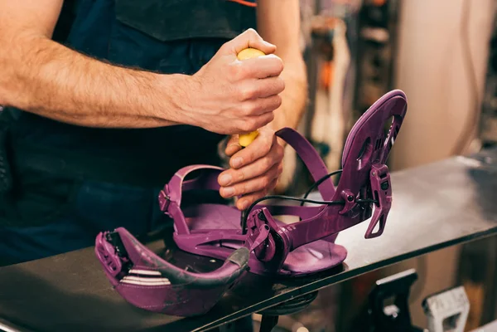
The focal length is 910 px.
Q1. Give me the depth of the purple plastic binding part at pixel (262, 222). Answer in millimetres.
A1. ~955 millimetres

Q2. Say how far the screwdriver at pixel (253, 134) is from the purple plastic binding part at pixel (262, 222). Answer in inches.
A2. ~6.0 inches

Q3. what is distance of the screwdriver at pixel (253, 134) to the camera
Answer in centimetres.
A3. ~107.2 centimetres

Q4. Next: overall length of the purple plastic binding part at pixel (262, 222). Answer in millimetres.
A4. ~346 millimetres

